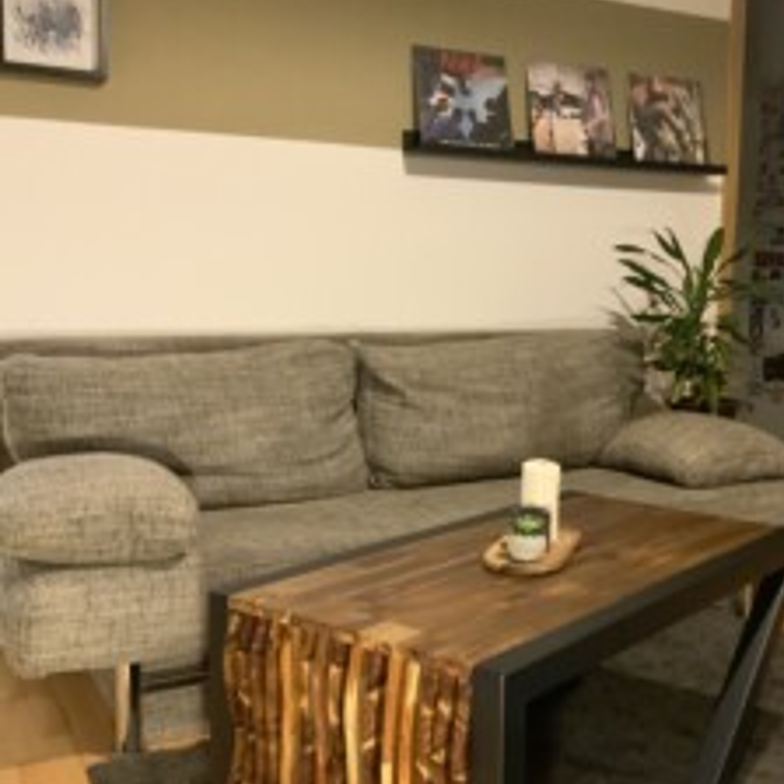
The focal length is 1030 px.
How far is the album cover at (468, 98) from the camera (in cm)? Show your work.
Opposite edges: (462, 50), (462, 149)
Actual span ≈ 29.4 cm
Apparent span = 149 - 50 = 99 px
Distance = focal length * actual span / apparent span = 1030 * 29.4 / 99 = 305.9 cm
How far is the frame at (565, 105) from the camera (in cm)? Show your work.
Opposite edges: (571, 66), (571, 158)
Actual span ≈ 29.0 cm
Apparent span = 158 - 66 = 92 px
Distance = focal length * actual span / apparent span = 1030 * 29.0 / 92 = 324.7 cm
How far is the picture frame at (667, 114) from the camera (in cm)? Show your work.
Opposite edges: (668, 76), (668, 165)
Actual span ≈ 29.6 cm
Apparent span = 165 - 76 = 89 px
Distance = focal length * actual span / apparent span = 1030 * 29.6 / 89 = 342.6 cm
